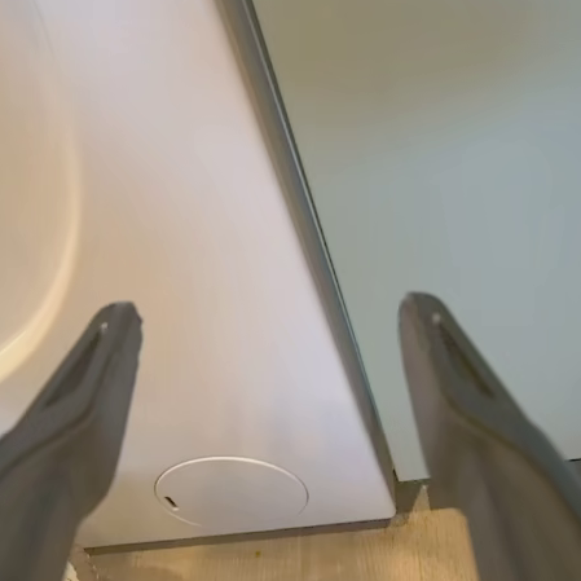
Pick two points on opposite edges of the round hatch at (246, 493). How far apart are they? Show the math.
Real size ≈ 11.3 cm
Opposite edges: (155, 493), (307, 493)
Apparent size = 307 − 155 = 152 px
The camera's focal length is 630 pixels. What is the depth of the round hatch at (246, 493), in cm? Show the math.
Depth = focal length × real size ÷ apparent size = 630 × 11.3 ÷ 152 = 46.8 cm
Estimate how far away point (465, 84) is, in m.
0.257
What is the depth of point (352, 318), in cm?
34.5
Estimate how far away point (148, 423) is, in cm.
41.5
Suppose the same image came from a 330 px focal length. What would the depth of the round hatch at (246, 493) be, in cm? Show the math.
Depth = focal length × real size ÷ apparent size = 330 × 11.3 ÷ 152 = 24.5 cm
